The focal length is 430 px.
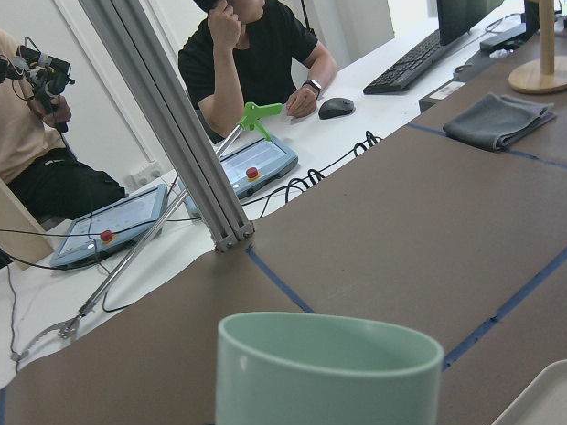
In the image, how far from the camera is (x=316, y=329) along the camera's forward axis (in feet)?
0.538

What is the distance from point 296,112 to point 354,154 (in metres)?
0.403

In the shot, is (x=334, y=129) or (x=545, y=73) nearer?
(x=545, y=73)

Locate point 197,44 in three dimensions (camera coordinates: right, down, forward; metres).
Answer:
(-0.268, -0.522, 1.322)

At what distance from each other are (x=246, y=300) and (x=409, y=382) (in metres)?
0.484

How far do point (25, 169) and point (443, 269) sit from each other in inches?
56.01

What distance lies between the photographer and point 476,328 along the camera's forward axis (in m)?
0.432

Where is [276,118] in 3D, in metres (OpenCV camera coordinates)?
(-0.022, -0.297, 1.343)

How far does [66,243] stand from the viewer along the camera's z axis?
3.611ft

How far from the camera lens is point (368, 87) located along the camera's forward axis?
4.117ft

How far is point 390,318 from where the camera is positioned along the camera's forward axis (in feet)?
1.568

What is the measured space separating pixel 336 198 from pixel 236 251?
0.186 m

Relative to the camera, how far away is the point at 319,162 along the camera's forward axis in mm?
1028

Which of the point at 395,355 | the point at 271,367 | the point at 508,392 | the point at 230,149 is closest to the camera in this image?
the point at 271,367

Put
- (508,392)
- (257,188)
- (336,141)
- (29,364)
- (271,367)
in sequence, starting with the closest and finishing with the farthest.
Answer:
(271,367), (508,392), (29,364), (257,188), (336,141)

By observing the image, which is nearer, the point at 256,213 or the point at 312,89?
the point at 256,213

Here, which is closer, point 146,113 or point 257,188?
point 146,113

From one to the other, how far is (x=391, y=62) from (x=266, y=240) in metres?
0.974

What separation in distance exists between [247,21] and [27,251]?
90.2cm

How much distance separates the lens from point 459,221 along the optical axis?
565 millimetres

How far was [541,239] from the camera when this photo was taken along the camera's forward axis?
0.493 m

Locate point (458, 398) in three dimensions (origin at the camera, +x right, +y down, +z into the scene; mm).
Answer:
(158, 169, 382)

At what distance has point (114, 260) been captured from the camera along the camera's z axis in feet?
3.286
